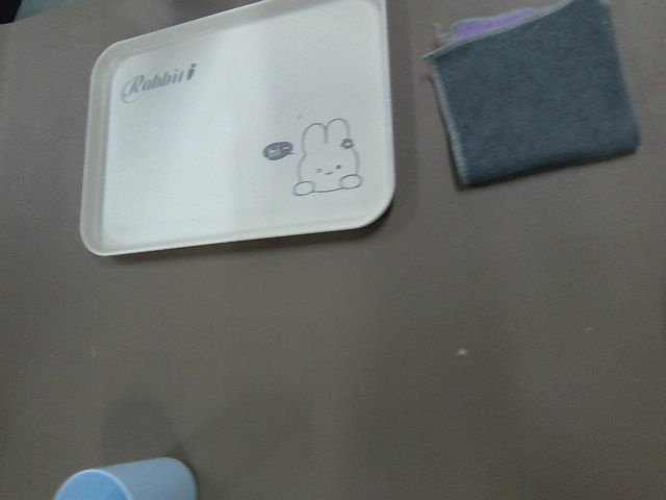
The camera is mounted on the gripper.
### Distance of the spot at (52, 197) from the lens in inches? Roughly is fine.
18 inches

### The spot at (441, 53) nearer to the lens than the spot at (445, 477)? (yes/no)
no

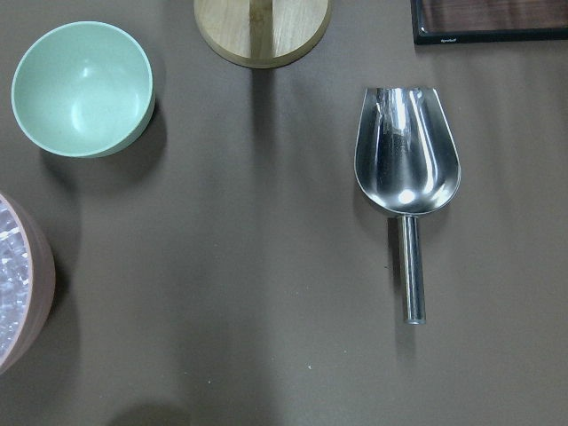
### Distance of the spot at (258, 145) from the lens in inches? Roughly is fine.
17 inches

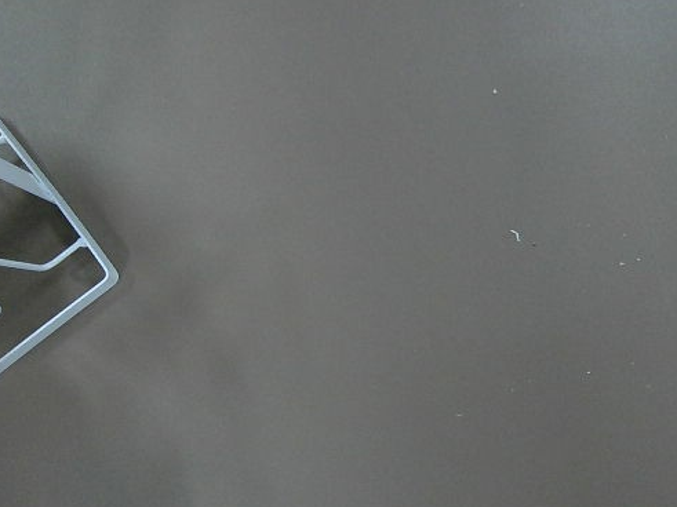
### Distance of the spot at (217, 199) from the lens in inches? Roughly is fine.
15 inches

